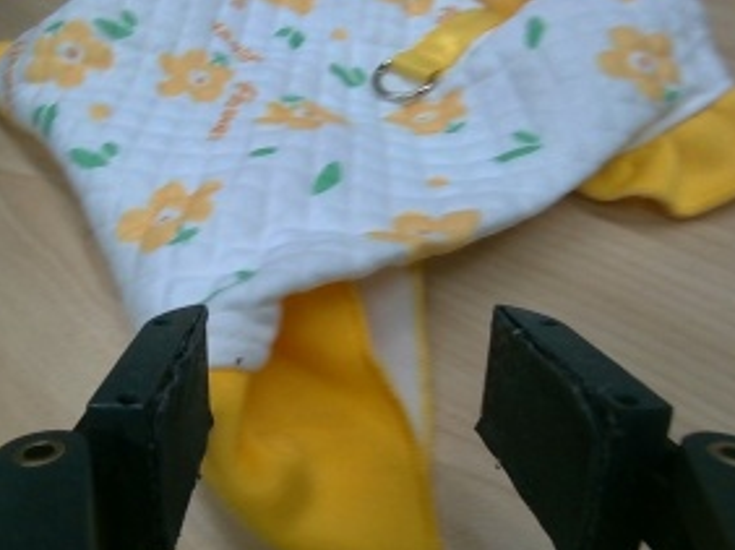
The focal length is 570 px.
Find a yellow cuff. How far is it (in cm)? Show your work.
Location: (723, 152)
Endpoints: (665, 134), (711, 210)
Size in pixels = √((711 - 665)² + (210 - 134)²) = 89 px
Physical size ≈ 2.7 cm
Distance from the camera = focal length × physical size / size in pixels = 570 × 2.7 / 89 = 17.3 cm
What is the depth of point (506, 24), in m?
0.203
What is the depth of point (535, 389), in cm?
8.2
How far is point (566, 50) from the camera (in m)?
0.190
